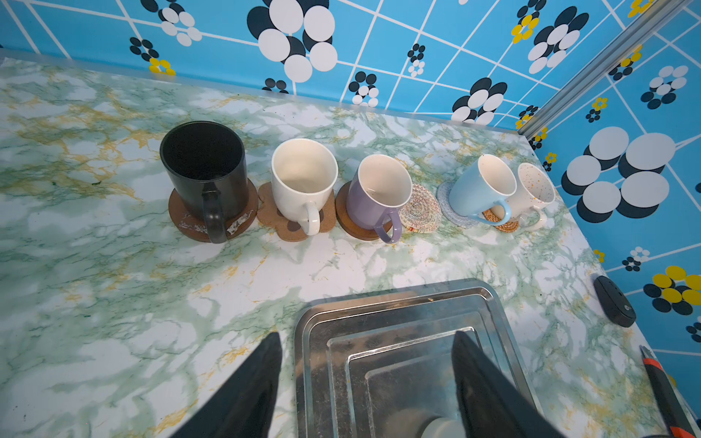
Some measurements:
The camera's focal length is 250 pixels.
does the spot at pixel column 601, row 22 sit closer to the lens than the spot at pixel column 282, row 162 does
no
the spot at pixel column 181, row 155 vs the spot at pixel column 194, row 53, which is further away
the spot at pixel column 194, row 53
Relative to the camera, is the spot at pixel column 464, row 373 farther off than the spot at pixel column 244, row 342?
no
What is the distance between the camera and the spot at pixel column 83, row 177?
0.316 m
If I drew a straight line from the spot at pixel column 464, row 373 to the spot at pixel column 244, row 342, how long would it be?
0.296 m
